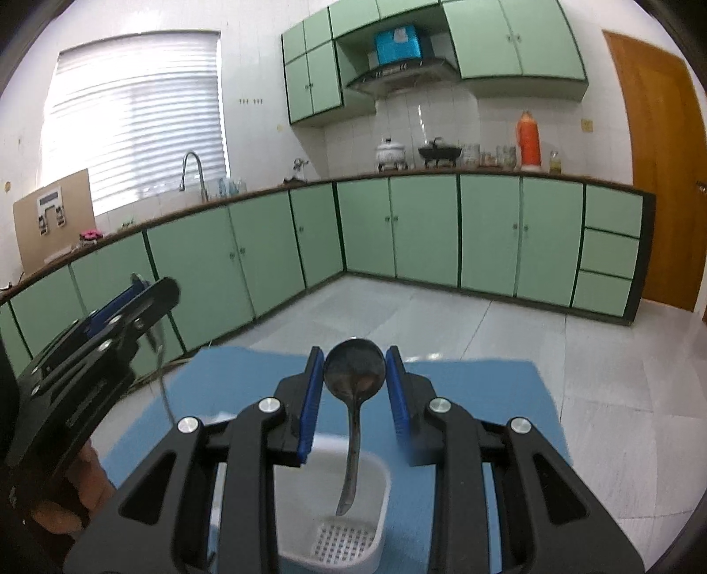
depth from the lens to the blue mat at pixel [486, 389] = 0.31 m
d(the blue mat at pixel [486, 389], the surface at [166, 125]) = 2.18 m
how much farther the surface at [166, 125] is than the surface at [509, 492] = 1.24 m
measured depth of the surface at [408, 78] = 1.47 m
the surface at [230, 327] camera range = 1.46 m
